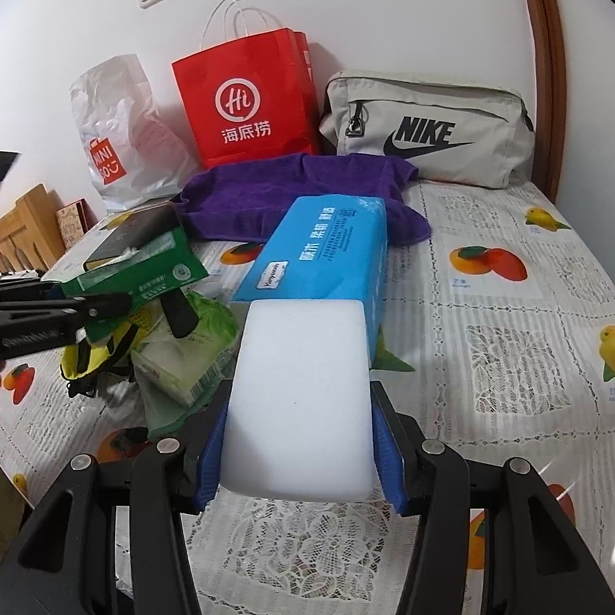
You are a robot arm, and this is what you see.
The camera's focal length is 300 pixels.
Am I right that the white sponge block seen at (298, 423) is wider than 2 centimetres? Yes
